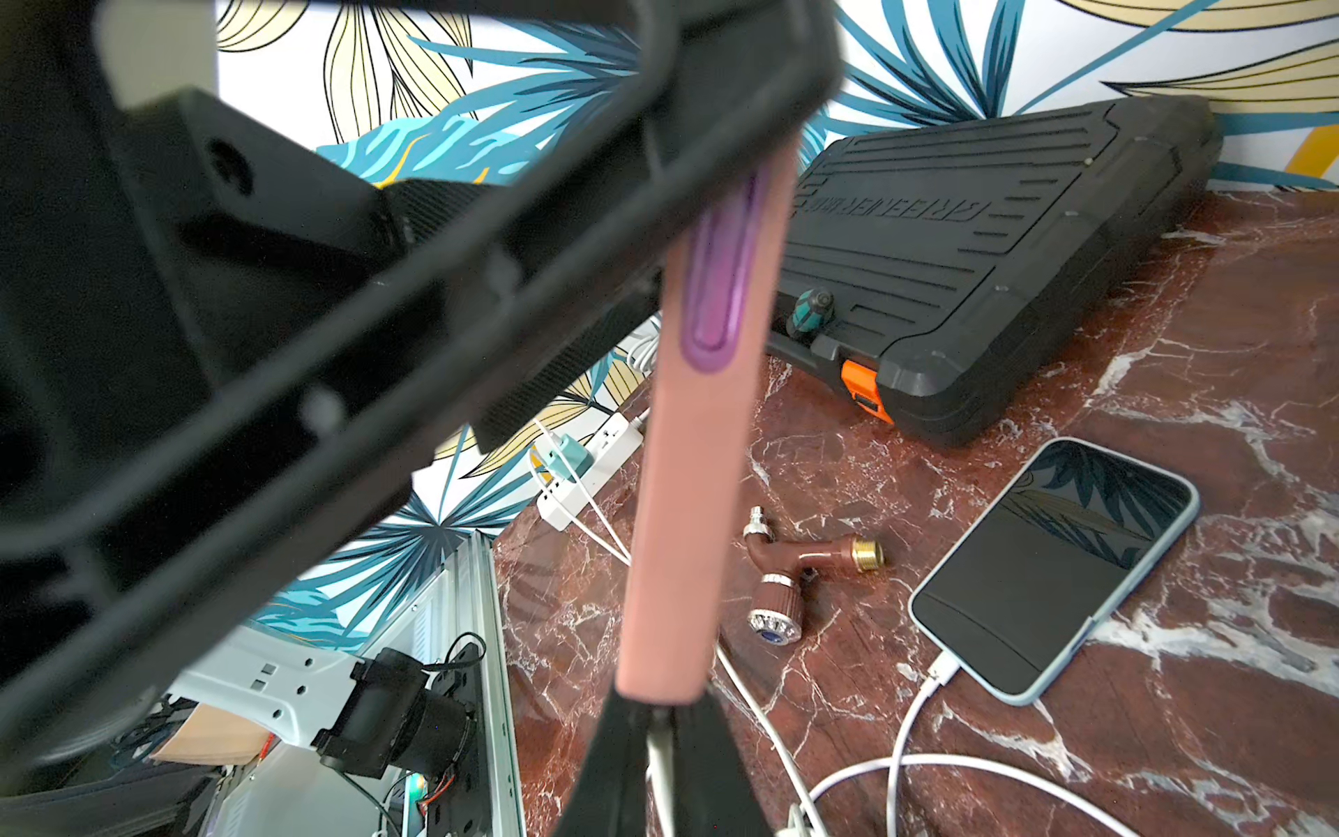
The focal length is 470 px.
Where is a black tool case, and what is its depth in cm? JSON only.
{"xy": [964, 231], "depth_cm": 37.0}
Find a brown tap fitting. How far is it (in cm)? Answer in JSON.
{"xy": [783, 559], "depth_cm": 36.3}
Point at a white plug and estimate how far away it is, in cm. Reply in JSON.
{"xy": [616, 440], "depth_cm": 60.5}
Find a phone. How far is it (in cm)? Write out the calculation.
Position in the image: (1048, 562)
Edges: (960, 662), (1137, 460)
Size in pixels = sqrt((1137 - 960)**2 + (662 - 460)**2) = 269 px
Real size ~ 15.2 cm
Depth = focal length * real size / size in pixels = 470 * 15.2 / 269 = 26.6 cm
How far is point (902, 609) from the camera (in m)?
0.314
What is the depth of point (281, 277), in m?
0.084
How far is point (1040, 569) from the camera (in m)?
0.274
